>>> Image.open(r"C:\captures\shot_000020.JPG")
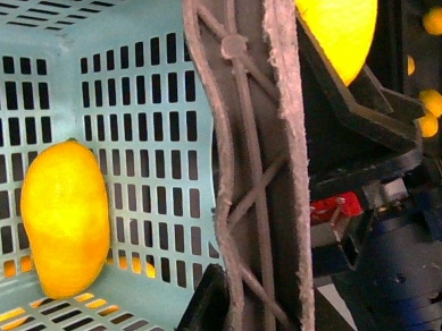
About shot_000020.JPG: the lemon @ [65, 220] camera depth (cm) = 31.1
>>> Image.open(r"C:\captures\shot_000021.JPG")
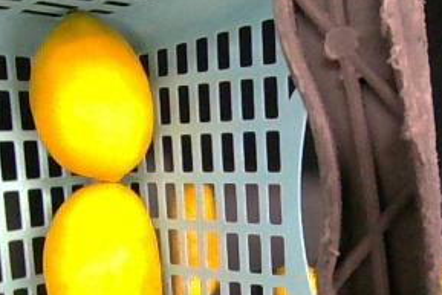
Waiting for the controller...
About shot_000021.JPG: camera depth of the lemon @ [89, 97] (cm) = 28.4
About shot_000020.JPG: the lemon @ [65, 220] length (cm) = 10.9
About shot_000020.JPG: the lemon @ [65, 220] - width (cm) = 5.9
